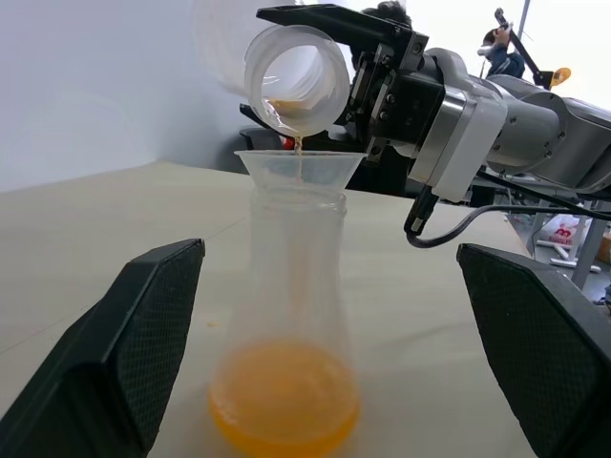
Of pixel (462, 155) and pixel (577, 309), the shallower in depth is pixel (577, 309).
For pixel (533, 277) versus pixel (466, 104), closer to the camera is pixel (533, 277).
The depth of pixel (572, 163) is 252 millimetres.
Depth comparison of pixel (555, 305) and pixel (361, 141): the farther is pixel (361, 141).
